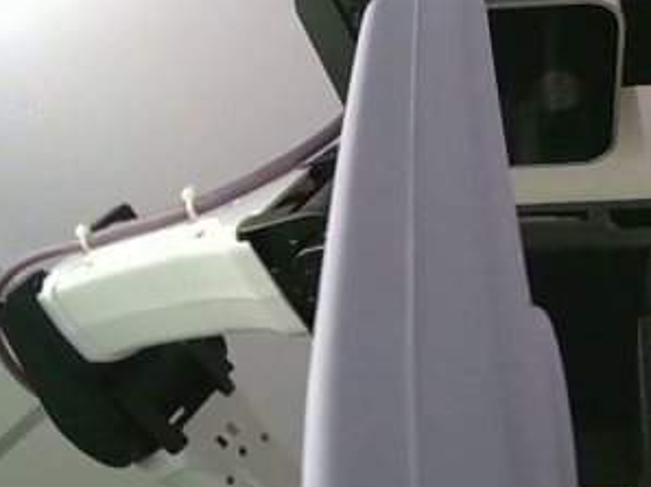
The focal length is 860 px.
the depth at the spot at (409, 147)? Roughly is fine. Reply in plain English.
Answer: Close to 3 in.
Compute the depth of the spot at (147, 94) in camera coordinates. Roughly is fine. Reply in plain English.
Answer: I'd estimate 32 in.
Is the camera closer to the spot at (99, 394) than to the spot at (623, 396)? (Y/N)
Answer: N
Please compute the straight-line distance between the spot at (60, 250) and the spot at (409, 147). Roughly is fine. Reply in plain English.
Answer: It comes to 18 in.
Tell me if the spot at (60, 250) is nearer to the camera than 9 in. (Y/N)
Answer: N
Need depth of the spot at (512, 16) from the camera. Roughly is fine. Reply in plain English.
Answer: Estimated at 6 in.
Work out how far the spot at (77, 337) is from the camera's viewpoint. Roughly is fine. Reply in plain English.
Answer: Around 19 in.
